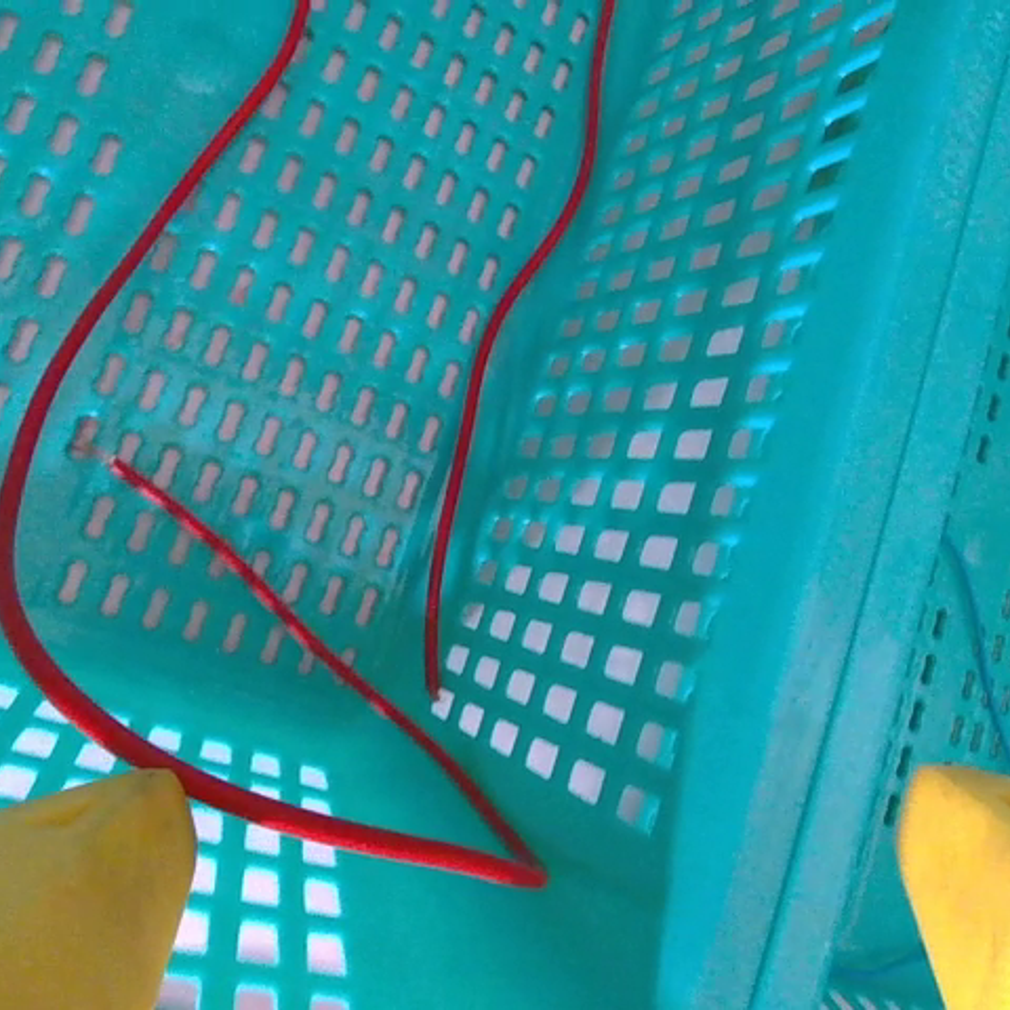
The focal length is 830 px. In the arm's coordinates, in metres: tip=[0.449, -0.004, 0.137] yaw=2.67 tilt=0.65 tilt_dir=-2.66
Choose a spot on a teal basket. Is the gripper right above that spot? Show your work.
Teal basket: pixel (832, 337)
Going straight down, the gripper lands at: (355, 681)
Error right in the image ~ 0.059 m
Error up in the image ~ 0.064 m
Image right, in the arm's axes = (cos(yaw), sin(yaw)) = (cos(2.67), sin(2.67)) = (-0.891, 0.454)
Image up, in the arm's axes = (-sin(yaw), cos(yaw)) = (-0.454, -0.891)
Move = error right * image right + error up * image up = 0.059 * (-0.891, 0.454) + 0.064 * (-0.454, -0.891) = (-0.082, -0.030) m
Target = tip + move = (0.449, -0.004) + (-0.082, -0.030) = (0.367, -0.034) m
Length of the move = sqrt((-0.082)**2 + (-0.030)**2) = 0.087 m
Lined up (within 0.02 m)? 0.087 >= 0.02, so no
